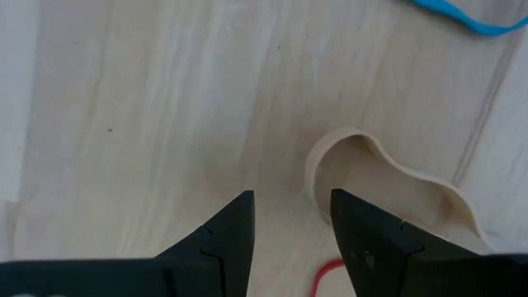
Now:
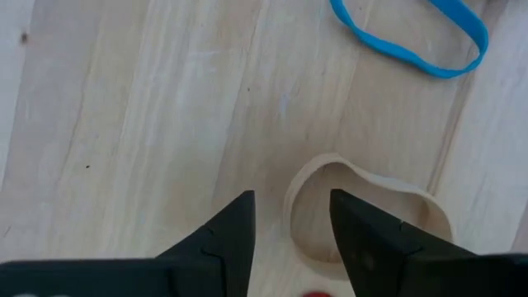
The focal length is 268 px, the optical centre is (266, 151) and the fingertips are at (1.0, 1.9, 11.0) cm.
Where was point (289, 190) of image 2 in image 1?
[308, 160]
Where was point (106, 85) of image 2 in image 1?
[129, 42]
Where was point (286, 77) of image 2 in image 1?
[319, 35]
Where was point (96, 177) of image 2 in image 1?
[119, 141]
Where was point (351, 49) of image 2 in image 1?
[391, 3]
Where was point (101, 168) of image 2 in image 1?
[124, 132]
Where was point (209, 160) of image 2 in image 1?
[235, 123]
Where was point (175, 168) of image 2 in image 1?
[200, 132]
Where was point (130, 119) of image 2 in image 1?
[154, 79]
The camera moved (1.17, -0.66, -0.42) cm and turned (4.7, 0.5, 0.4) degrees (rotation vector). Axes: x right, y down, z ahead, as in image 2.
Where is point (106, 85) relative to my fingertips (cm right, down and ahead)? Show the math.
Same point in image 1: (129, 42)
Lens distortion: small
With the camera's turn undone = (129, 42) rotated by (-4.7, -0.5, -0.4) degrees = (129, 67)
Shift in x = 129 - 106 = 23 px
Pixels from centre = 129 - 266 = -137 px
Depth = (focal length · move right - pixels from centre · move ahead) / shift = (268 · 1.17 - (-137) · (-0.42)) / 23 = (313.56 - 57.54) / 23 = 256.02 / 23 = 11.1 cm
Right of the camera = (x - centre x) · depth / focal length = (106 - 266) · 11.1 / 268 = -6.6 cm
Down from the camera = (y - centre y) · depth / focal length = (85 - 151) · 11.1 / 268 = -2.7 cm
From the fingertips = (right, down, depth) - fingertips = (-6.6, -2.7, 11.1) - (1.0, 1.9, 11.0) = (-7.6, -4.6, 0.1) cm
Between the fingers? no
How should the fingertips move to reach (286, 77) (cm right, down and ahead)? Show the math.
Same point in image 1: (319, 35)
Lens distortion: small
With the camera's turn undone = (319, 35) rotated by (-4.7, -0.5, -0.4) degrees = (314, 60)
Shift in x = 314 - 286 = 28 px
Pixels from centre = 314 - 266 = 48 px
Depth = (focal length · move right - pixels from centre · move ahead) / shift = (268 · 1.17 - 48 · (-0.42)) / 28 = (313.56 - (-20.16)) / 28 = 333.72 / 28 = 11.9 cm
Right of the camera = (x - centre x) · depth / focal length = (286 - 266) · 11.9 / 268 = 0.9 cm
Down from the camera = (y - centre y) · depth / focal length = (77 - 151) · 11.9 / 268 = -3.3 cm
From the fingertips = (right, down, depth) - fingertips = (0.9, -3.3, 11.9) - (1.0, 1.9, 11.0) = (-0.1, -5.2, 0.9) cm
Between the fingers? no
